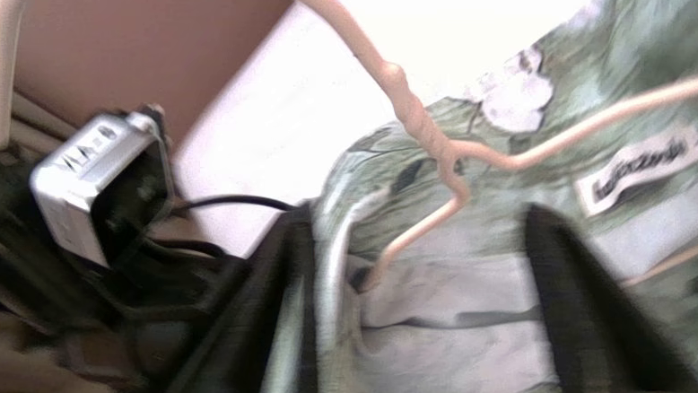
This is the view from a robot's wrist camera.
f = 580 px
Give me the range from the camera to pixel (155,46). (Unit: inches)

Approximately 60.1 inches.

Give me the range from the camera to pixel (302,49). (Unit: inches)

Approximately 34.4 inches.

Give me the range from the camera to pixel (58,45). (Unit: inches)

Approximately 55.0 inches.

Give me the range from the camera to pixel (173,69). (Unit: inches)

Approximately 62.0 inches.

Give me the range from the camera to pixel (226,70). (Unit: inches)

Approximately 64.8 inches.

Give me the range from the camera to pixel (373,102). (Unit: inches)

Approximately 29.2 inches.

